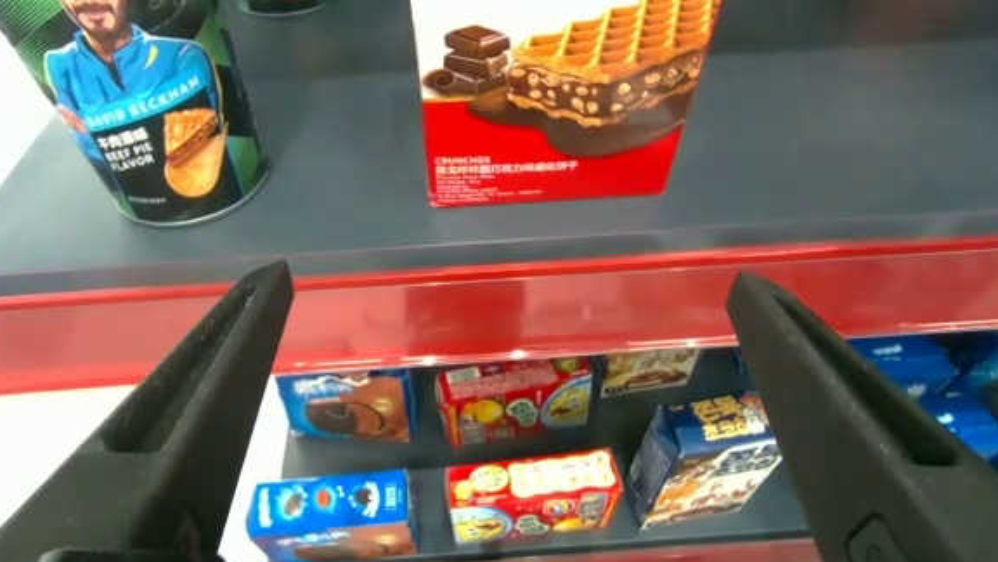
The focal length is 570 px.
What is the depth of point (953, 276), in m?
0.220
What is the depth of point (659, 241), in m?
0.219
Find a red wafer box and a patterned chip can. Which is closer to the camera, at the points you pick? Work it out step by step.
Red wafer box: at (555, 493), depth ≈ 48.0 cm
Patterned chip can: at (127, 59), depth ≈ 18.7 cm
Depths: 18.7 < 48.0
Closer: patterned chip can
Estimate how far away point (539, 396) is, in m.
0.557
